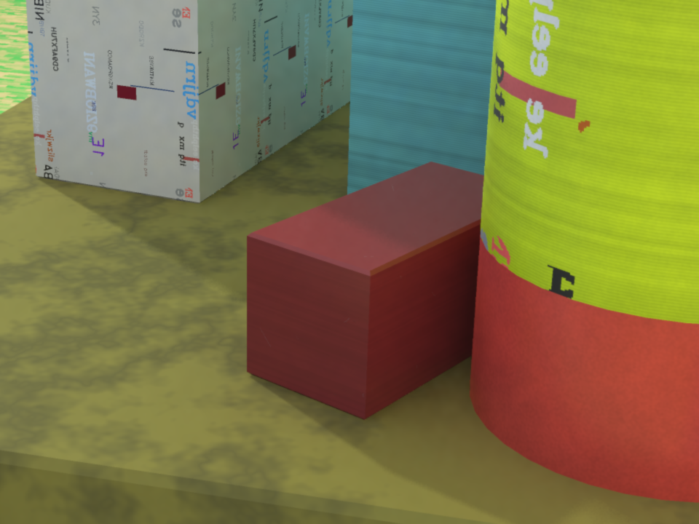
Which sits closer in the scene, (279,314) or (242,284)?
(279,314)

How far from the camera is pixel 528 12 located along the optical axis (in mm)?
272

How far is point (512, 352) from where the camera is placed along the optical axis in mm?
296

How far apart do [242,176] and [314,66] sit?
67mm

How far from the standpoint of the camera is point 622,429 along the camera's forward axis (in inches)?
11.11

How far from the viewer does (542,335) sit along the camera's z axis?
0.942 ft

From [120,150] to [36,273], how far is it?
7.2 cm

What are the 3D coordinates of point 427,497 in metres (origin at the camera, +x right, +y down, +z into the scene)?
(0.016, 0.048, 0.283)

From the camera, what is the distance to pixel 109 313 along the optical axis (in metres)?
0.362

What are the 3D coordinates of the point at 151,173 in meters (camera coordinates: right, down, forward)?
(-0.063, -0.028, 0.442)

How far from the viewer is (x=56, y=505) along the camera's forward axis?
0.969 feet

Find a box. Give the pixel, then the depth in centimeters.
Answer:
[368, 290], 30.0 centimeters

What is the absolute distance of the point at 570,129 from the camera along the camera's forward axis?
0.268 meters

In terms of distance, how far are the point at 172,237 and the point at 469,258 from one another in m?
0.116

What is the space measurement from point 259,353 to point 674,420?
0.100m

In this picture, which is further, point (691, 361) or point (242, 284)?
point (242, 284)

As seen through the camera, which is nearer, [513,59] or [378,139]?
[513,59]

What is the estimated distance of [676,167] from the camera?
0.851ft
